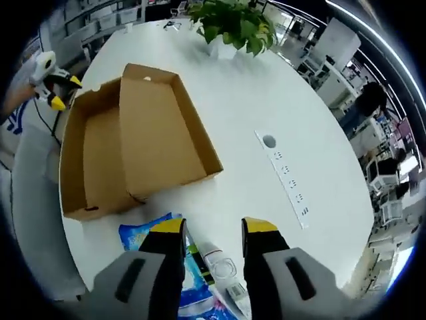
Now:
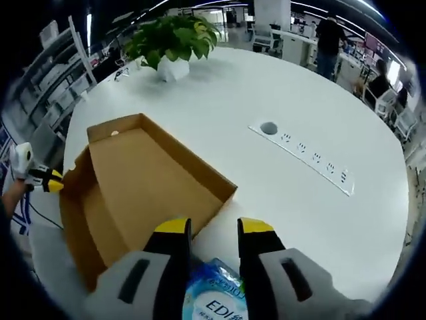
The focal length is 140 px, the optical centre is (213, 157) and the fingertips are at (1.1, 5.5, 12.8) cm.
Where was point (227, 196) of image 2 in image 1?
[212, 172]
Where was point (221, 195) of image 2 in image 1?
[208, 169]
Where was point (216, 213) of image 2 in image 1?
[197, 180]
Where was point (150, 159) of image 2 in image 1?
[169, 115]
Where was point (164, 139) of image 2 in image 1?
[185, 105]
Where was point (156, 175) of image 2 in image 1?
[168, 130]
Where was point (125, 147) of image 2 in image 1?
[152, 95]
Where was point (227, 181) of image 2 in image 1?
[219, 161]
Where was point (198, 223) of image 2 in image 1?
[180, 180]
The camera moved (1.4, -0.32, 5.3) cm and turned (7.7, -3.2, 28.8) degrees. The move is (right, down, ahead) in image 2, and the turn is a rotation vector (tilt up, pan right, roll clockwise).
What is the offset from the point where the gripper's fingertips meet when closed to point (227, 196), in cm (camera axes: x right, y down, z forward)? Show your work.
Match in image 1: (212, 172)
Lens distortion: small
With the camera's turn undone = (212, 172) rotated by (-7.7, 3.2, -28.8) degrees = (232, 187)
Disparity in y = 187 - 196 = -9 px, too small to triangulate
Estimated depth ~ 20.1 cm
Right of the camera = (x - centre x) * depth / focal length = (227 - 213) * 20.1 / 140 = 2.0 cm
Down from the camera = (y - centre y) * depth / focal length = (196 - 157) * 20.1 / 140 = 5.6 cm
Offset = (right, down, depth) - fingertips = (2.0, 5.6, 20.1) - (1.1, 5.5, 12.8) = (0.9, 0.1, 7.3) cm
Would the fingertips close on that exact spot? no
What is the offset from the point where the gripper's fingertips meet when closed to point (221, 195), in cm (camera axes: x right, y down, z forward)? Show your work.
Match in image 1: (208, 169)
Lens distortion: small
With the camera's turn undone = (208, 169) rotated by (-7.7, 3.2, -28.8) degrees = (227, 187)
Disparity in y = 187 - 195 = -8 px, too small to triangulate
Estimated depth ~ 20.9 cm
Right of the camera ~ 1.3 cm
Down from the camera ~ 5.8 cm
Offset = (right, down, depth) - fingertips = (1.3, 5.8, 20.9) - (1.1, 5.5, 12.8) = (0.2, 0.3, 8.1) cm
Would the fingertips close on that exact spot? no
